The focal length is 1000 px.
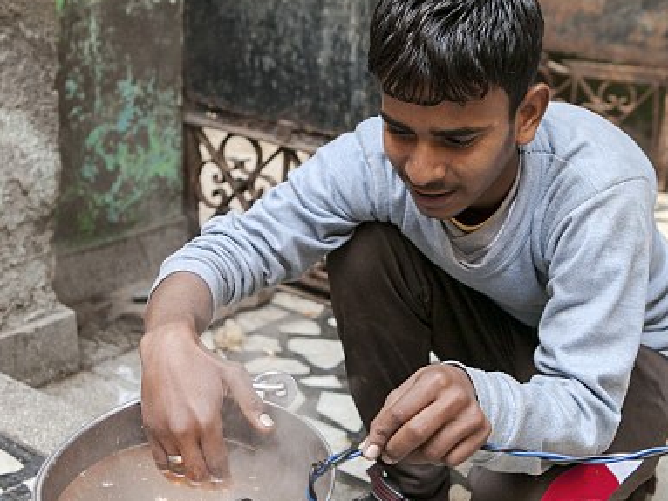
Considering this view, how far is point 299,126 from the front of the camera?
373cm

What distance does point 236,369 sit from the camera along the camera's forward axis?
1.55 meters

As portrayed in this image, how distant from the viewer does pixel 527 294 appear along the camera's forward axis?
2.01 metres

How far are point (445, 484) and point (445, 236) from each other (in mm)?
711

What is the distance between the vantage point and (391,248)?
2181 millimetres

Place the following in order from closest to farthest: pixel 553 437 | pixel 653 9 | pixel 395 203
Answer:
pixel 553 437
pixel 395 203
pixel 653 9

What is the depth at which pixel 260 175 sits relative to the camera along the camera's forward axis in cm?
380

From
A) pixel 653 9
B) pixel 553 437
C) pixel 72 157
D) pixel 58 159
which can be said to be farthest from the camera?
pixel 653 9

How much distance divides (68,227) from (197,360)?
7.09 ft

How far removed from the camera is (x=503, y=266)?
1.96m

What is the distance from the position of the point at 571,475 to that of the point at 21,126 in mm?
1810

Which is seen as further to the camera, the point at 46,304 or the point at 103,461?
the point at 46,304

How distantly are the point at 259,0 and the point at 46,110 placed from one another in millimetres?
1126

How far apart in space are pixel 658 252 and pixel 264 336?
66.2 inches

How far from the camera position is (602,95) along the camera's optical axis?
18.5 ft

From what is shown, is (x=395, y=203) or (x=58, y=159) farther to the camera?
(x=58, y=159)

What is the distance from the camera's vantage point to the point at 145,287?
3.81 meters

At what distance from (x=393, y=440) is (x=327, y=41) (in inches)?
95.2

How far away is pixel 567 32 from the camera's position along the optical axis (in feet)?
19.1

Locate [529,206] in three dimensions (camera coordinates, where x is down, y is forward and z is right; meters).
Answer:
(-0.08, 1.89, 0.37)

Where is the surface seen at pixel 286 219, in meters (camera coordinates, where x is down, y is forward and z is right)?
(-0.06, 2.07, -0.10)

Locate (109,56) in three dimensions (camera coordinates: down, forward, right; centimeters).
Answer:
(-68, 351, -79)

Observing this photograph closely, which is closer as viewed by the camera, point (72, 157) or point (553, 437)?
point (553, 437)
